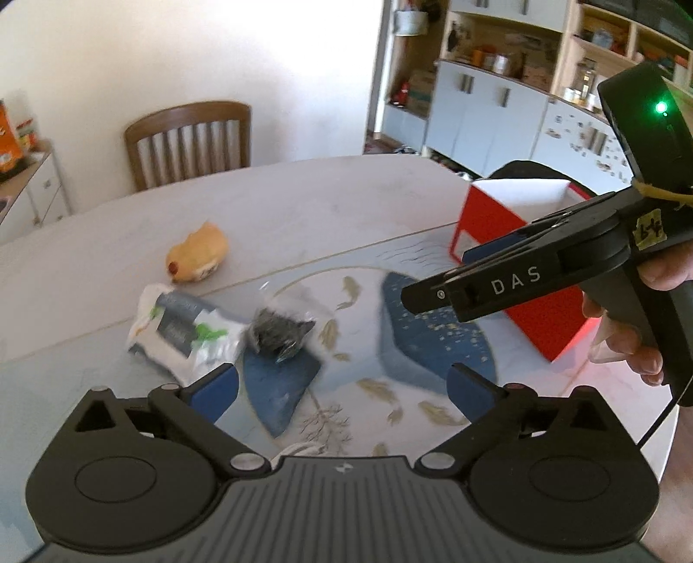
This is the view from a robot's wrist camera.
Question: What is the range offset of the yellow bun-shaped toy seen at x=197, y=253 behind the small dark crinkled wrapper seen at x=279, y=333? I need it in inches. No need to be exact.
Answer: The yellow bun-shaped toy seen at x=197, y=253 is 2 inches farther back.

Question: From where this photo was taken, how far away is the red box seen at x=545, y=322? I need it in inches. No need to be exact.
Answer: About 12 inches from the camera.

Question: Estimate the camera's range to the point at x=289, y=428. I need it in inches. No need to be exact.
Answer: 9 inches.

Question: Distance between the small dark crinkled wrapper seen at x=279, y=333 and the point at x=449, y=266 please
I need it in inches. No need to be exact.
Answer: I get 10 inches.

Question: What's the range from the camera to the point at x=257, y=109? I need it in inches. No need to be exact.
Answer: Looks like 42 inches.

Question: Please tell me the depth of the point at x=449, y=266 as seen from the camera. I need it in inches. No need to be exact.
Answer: The point at x=449, y=266 sits about 16 inches away.

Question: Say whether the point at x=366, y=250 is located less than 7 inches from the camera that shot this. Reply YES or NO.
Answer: NO

